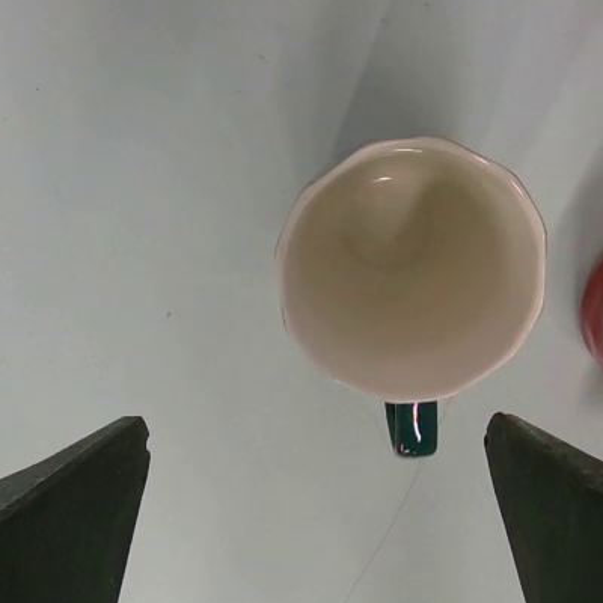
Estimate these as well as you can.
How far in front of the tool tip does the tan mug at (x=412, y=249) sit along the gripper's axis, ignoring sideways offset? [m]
0.135 metres

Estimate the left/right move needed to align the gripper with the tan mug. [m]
0.045 metres to the right

